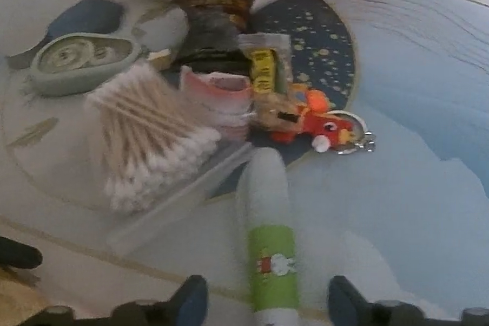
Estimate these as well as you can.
Tell me the width of the green label in the real world. Give it in cm. Answer: 1.7
distance from camera to the grey-green oval case? Give it in cm. Answer: 22.5
please estimate depth for the green label
Give it in cm. Answer: 16.0
